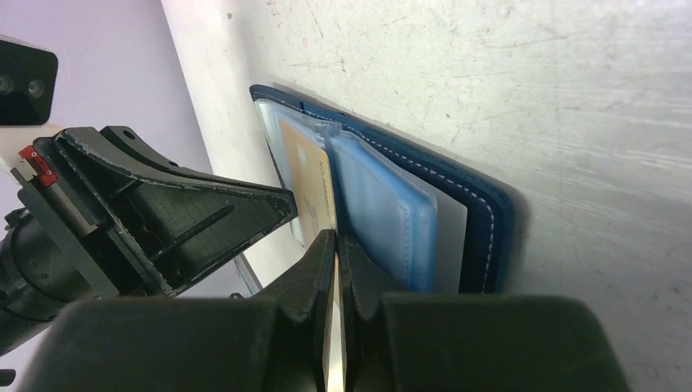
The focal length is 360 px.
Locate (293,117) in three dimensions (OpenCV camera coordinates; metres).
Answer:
(-0.023, -0.035, 0.161)

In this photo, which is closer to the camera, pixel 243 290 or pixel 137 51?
pixel 137 51

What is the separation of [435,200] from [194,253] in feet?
0.502

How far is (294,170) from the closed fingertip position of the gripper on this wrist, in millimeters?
44

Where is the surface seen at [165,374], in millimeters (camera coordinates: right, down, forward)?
(-15, 15, 30)

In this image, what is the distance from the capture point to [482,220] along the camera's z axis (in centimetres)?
7.9

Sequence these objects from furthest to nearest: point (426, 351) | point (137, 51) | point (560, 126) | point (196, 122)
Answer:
1. point (196, 122)
2. point (137, 51)
3. point (560, 126)
4. point (426, 351)

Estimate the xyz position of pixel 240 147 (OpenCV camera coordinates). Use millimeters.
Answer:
(-97, -45, 334)

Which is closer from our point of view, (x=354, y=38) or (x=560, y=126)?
(x=560, y=126)

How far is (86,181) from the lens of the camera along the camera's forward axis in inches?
6.94

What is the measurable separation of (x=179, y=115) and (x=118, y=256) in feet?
1.634

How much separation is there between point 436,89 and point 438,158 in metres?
0.018

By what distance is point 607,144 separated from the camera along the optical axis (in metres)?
0.057

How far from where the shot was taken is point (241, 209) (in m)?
0.192

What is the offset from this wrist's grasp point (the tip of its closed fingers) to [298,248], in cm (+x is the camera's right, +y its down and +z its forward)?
(-3.1, 2.2, 11.9)

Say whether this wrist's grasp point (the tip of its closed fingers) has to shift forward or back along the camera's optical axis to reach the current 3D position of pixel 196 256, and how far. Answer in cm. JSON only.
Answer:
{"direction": "forward", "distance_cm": 4.6}

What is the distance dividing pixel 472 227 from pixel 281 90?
0.135 m

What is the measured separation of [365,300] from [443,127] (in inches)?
1.82

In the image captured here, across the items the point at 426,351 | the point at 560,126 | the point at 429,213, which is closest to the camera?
the point at 426,351

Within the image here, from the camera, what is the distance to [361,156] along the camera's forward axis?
110mm

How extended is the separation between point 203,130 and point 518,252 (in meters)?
0.565

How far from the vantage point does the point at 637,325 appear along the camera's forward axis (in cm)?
6.1

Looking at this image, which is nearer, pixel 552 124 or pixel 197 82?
pixel 552 124

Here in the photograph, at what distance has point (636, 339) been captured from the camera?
6.2cm

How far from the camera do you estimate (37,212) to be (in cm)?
17.2

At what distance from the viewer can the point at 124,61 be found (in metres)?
0.562

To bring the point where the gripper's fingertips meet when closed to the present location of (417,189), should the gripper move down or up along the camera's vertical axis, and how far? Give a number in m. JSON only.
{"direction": "up", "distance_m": 0.020}
